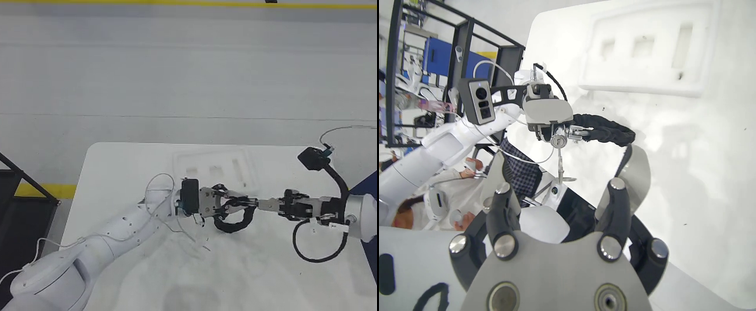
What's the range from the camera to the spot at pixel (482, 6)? approx. 222.3 cm
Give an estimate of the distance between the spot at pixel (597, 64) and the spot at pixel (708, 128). approx. 31.2 cm
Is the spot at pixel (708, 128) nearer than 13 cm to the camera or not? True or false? false
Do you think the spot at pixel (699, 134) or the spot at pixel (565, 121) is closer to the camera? the spot at pixel (565, 121)
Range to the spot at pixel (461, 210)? approx. 69.4 cm
